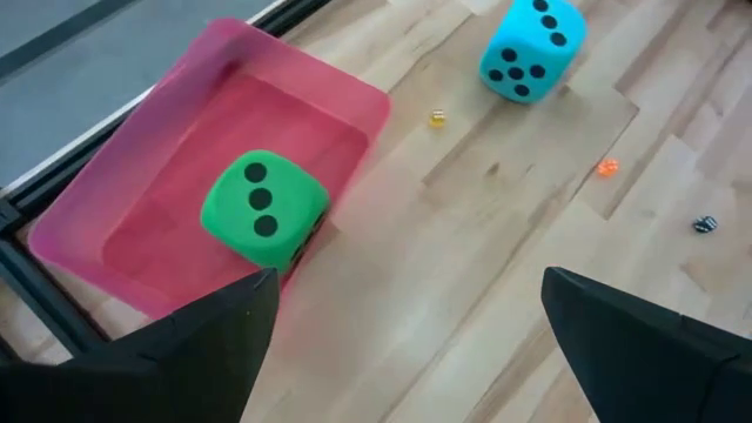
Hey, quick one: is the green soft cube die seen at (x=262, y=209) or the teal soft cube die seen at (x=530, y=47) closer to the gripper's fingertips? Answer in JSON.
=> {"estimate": "green soft cube die"}
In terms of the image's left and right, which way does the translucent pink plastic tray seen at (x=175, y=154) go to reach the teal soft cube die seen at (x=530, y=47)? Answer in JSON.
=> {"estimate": "right"}
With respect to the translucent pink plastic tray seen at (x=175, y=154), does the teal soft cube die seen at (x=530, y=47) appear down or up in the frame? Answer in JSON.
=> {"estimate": "up"}
